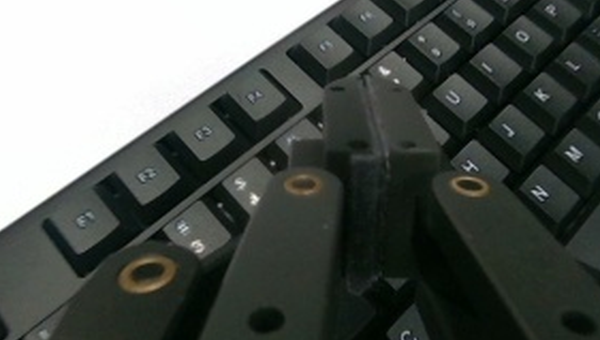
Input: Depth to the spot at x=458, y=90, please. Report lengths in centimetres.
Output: 14.1 cm.
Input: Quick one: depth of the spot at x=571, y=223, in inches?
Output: 5.1 in.
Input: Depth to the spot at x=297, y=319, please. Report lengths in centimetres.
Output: 5.4 cm.
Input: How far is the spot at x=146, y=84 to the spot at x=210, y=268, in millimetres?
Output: 112 mm.
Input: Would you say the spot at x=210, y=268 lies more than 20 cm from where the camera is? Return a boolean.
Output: False
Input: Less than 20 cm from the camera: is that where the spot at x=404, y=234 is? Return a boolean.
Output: True
